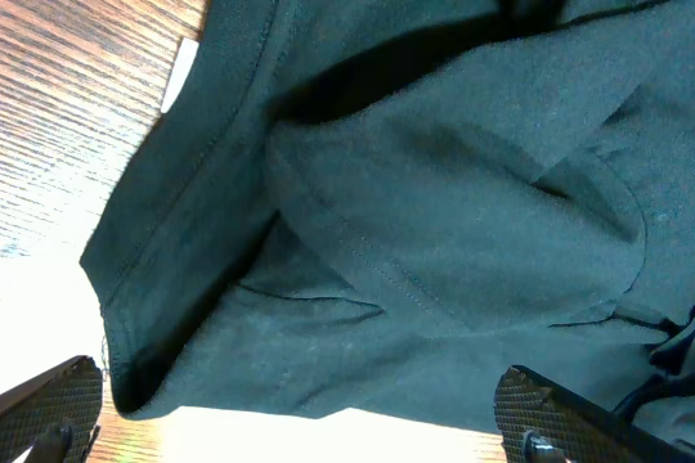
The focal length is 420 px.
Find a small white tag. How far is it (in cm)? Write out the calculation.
Location: (187, 52)
Edge pixels: (166, 112), (190, 40)
Size in pixels = √((190 - 166)² + (112 - 40)²) = 76 px
True size ≈ 2.5 cm
Depth = focal length · true size / size in pixels = 420 · 2.5 / 76 = 13.8 cm
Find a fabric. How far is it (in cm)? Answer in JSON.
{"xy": [407, 216], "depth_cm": 15.8}
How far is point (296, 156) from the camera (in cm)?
14.8
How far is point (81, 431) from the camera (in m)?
0.088
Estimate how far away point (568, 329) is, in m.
0.225
